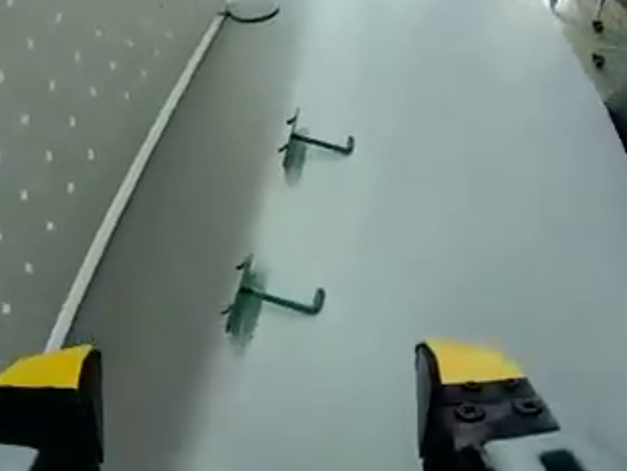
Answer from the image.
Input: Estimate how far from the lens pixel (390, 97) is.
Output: 11.8 inches
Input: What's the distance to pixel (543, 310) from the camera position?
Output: 8.0 inches
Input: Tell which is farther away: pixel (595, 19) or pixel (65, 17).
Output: pixel (595, 19)
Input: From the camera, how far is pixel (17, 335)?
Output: 6.7 inches
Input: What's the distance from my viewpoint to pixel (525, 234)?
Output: 9.0 inches
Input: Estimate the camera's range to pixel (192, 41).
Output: 12.9 inches
